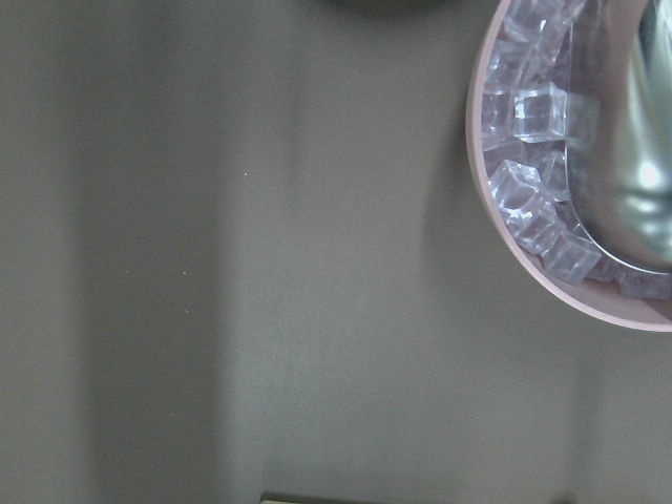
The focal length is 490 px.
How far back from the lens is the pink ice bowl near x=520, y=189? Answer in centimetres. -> 23.5 centimeters
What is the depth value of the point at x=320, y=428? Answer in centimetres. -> 33.6 centimeters
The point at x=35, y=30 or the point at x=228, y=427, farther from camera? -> the point at x=228, y=427
